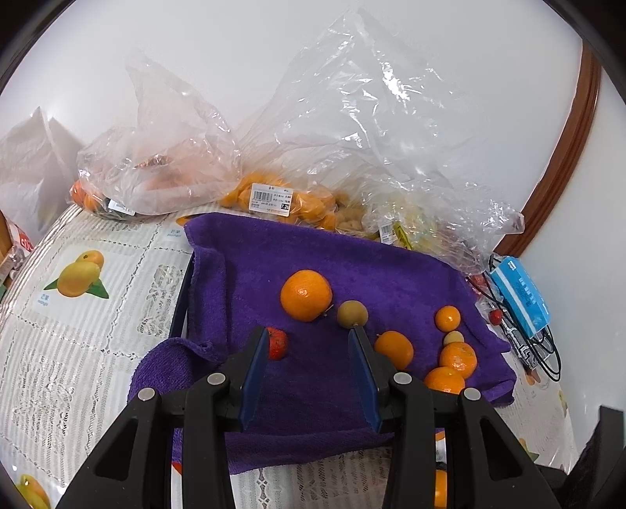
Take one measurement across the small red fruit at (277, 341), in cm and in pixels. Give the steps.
Physical span ≈ 2.3 cm
Opposite edges: (276, 328), (279, 360)
Apparent span = sqrt((279 - 276)^2 + (360 - 328)^2) = 32 px
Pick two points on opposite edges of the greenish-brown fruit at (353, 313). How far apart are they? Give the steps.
Physical span ≈ 2.8 cm
Opposite edges: (336, 317), (367, 311)
Apparent span = sqrt((367 - 336)^2 + (317 - 311)^2) = 32 px
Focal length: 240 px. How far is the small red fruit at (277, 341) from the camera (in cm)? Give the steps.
Distance = focal length * physical span / apparent span = 240 * 2.3 / 32 = 17.2 cm
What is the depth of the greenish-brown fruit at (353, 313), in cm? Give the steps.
Distance = focal length * physical span / apparent span = 240 * 2.8 / 32 = 21.0 cm
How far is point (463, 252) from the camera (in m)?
0.292
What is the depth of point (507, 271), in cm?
33.4
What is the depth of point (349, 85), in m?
0.131
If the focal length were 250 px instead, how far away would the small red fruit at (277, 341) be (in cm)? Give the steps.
Distance = focal length * physical span / apparent span = 250 * 2.3 / 32 = 18.0 cm
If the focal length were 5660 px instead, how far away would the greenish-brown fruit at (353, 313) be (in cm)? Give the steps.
Distance = focal length * physical span / apparent span = 5660 * 2.8 / 32 = 495.2 cm
